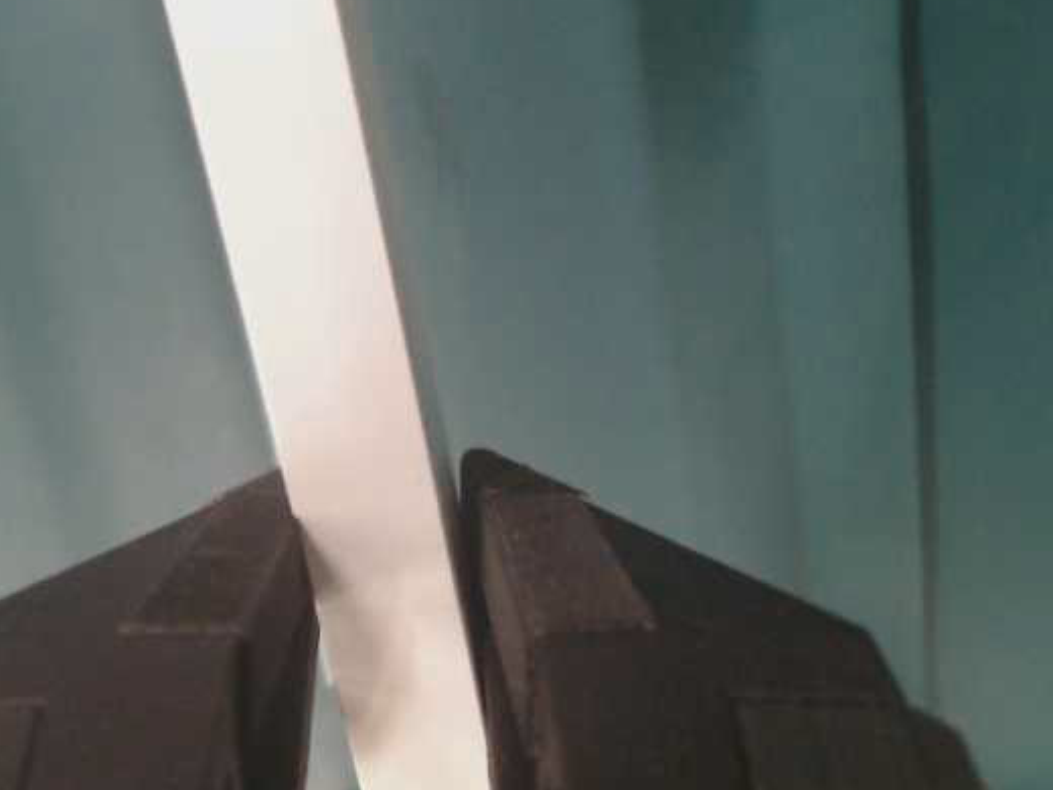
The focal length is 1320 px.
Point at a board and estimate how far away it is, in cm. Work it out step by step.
Pixel: (286, 169)
Opposite edges: (260, 389), (409, 358)
Size in pixels = sqrt((409 - 260)^2 + (389 - 358)^2) = 152 px
Physical size ≈ 1.5 cm
Depth = focal length * physical size / size in pixels = 1320 * 1.5 / 152 = 13.0 cm
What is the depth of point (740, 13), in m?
0.350
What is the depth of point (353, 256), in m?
0.123
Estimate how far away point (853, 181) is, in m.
0.364
